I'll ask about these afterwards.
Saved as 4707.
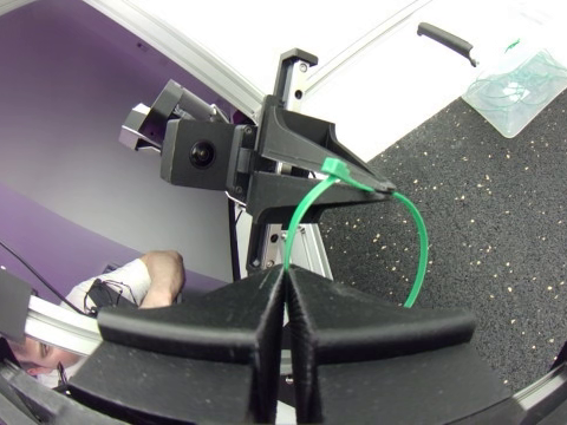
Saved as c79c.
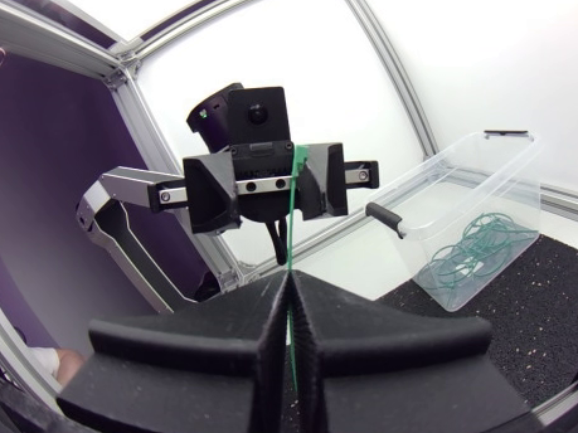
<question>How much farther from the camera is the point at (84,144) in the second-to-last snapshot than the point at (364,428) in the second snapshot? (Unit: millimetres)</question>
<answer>1319</answer>
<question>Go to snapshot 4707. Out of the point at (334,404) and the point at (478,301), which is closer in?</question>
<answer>point at (334,404)</answer>
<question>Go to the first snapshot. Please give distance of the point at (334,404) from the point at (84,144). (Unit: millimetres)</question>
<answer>1901</answer>
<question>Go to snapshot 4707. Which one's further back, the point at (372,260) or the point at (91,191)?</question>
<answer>point at (91,191)</answer>
